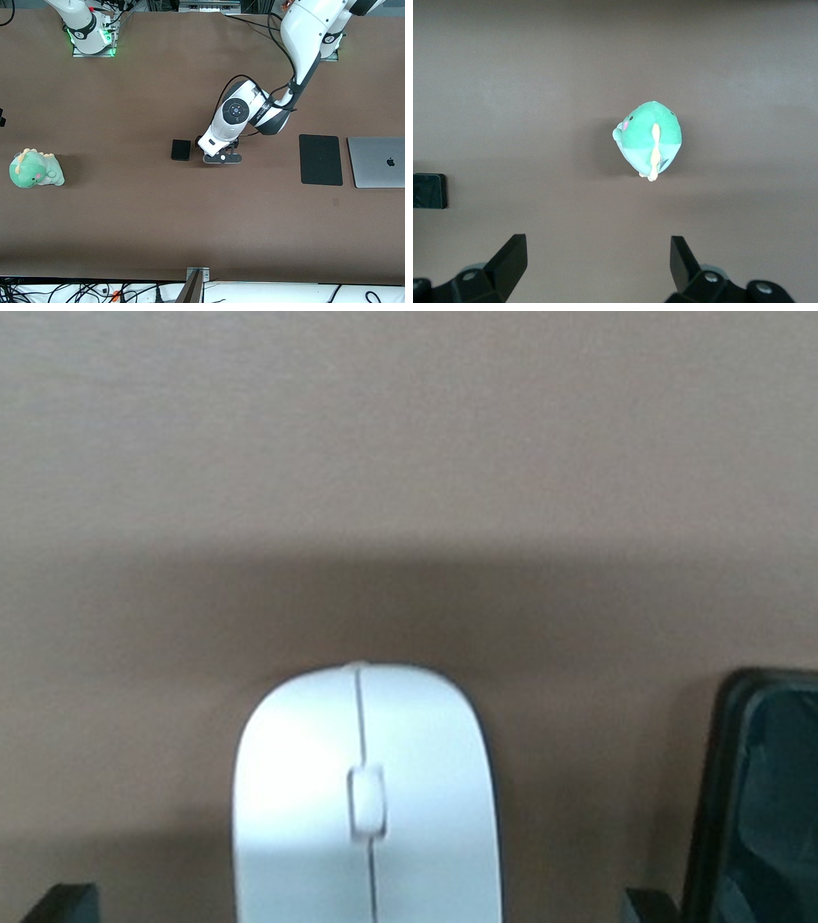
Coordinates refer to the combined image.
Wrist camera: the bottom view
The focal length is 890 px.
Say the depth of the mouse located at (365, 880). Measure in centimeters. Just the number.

18.8

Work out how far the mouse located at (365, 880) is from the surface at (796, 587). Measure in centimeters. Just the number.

12.5

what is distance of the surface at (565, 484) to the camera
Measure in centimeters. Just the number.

20.3

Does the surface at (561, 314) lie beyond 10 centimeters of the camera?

Yes.

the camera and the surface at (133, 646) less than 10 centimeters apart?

No.

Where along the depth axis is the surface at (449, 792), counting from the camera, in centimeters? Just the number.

19.1

